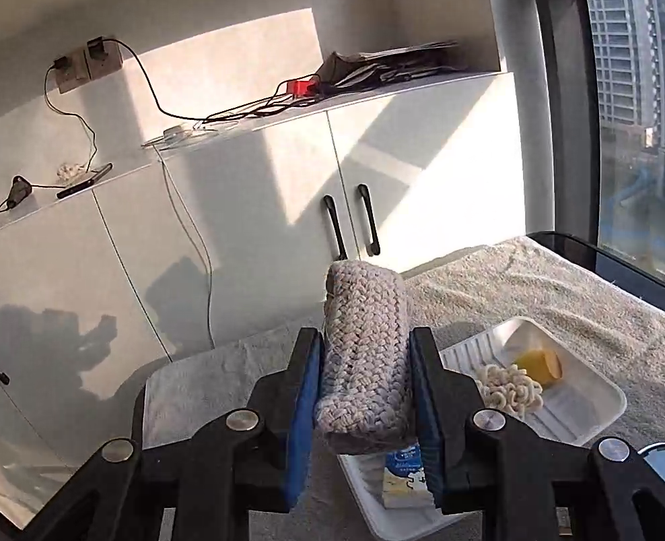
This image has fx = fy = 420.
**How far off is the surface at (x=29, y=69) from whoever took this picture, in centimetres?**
Maybe 72.6 centimetres.

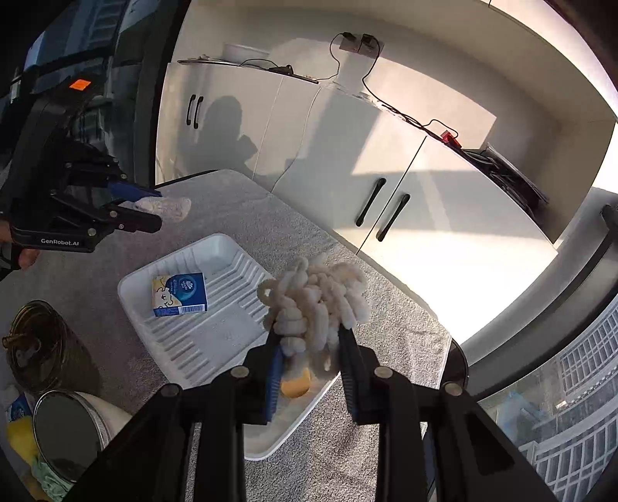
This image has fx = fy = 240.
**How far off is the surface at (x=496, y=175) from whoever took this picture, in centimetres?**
Maybe 40.4 centimetres.

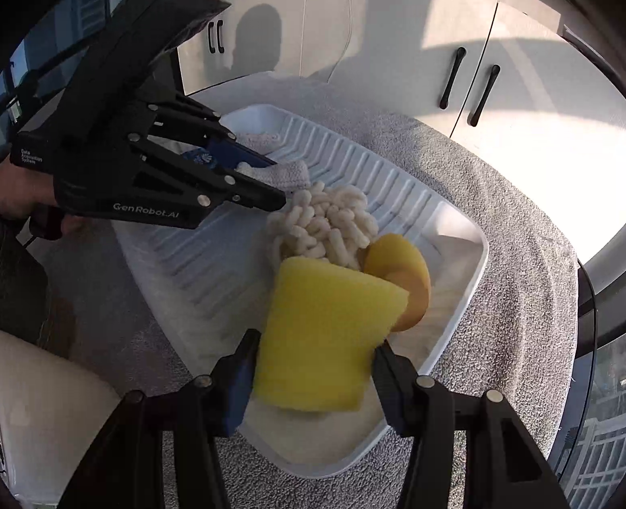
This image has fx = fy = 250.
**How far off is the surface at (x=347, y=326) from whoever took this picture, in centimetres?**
Maybe 9.4 centimetres.

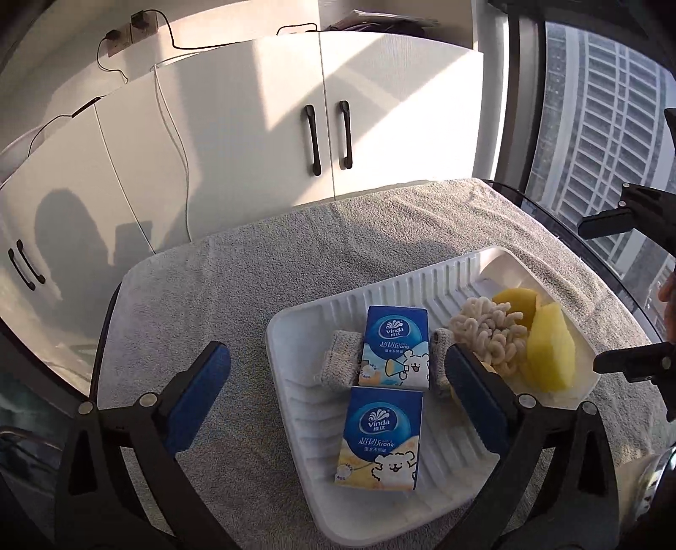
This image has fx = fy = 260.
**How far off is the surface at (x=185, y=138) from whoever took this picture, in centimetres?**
Maybe 32.9 centimetres.

